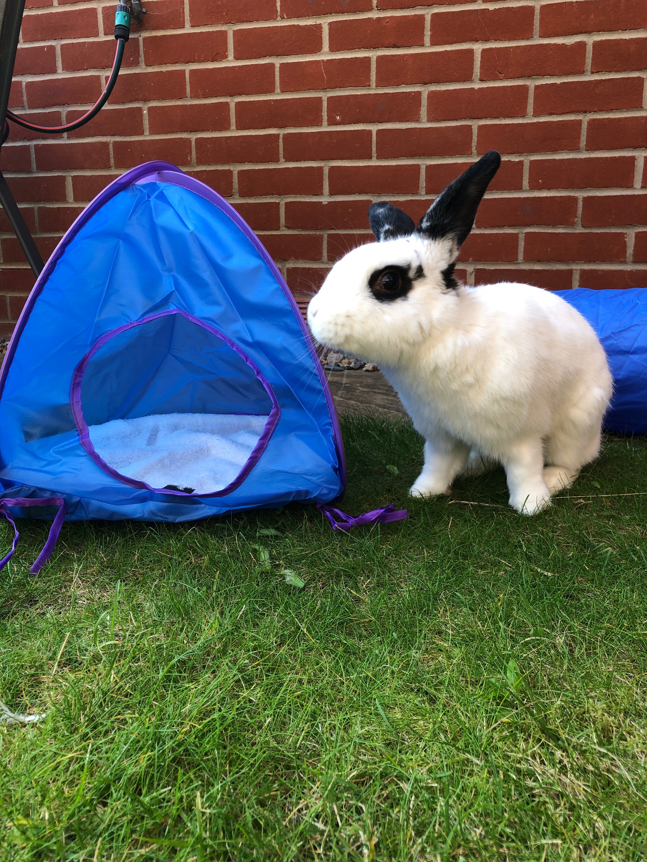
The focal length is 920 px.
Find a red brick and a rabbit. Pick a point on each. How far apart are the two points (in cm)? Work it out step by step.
Red brick: pixel (532, 60), depth ≈ 172.9 cm
Rabbit: pixel (468, 352), depth ≈ 117.4 cm
Gap in the image plane ≈ 63.2 cm
Depth gap = 172.9 − 117.4 = 55.5 cm
Total distance = √(gap in the image plane² + depth gap²) = √(63.2² + 55.5²) = 84.1 cm
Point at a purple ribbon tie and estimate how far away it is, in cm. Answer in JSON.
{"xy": [360, 520], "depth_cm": 120.0}
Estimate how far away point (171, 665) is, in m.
0.98
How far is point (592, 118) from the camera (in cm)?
173.0
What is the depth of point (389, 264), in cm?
113.8
